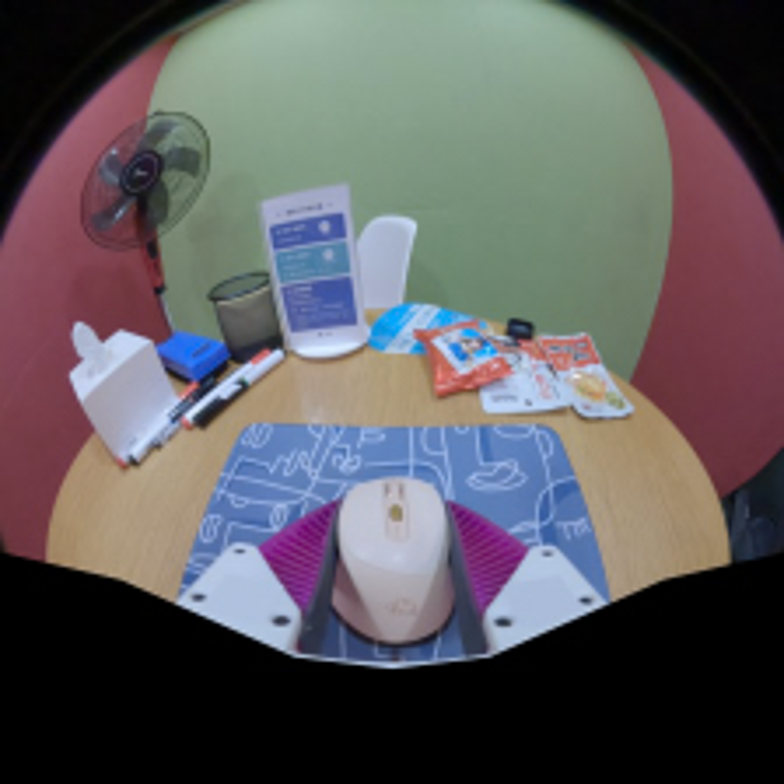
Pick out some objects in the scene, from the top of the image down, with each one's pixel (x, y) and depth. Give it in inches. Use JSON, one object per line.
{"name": "white chair", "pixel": [383, 246], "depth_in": 29.5}
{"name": "white sign stand", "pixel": [313, 257], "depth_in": 12.2}
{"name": "black mesh pen holder", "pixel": [246, 309], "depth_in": 13.2}
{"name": "small black object", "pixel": [516, 327], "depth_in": 15.3}
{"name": "blue plastic packet", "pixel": [393, 334], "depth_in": 16.1}
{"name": "blue whiteboard eraser", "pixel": [190, 355], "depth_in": 12.5}
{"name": "orange snack packet", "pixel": [463, 358], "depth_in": 12.5}
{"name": "blue patterned mouse pad", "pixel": [519, 477], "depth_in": 8.8}

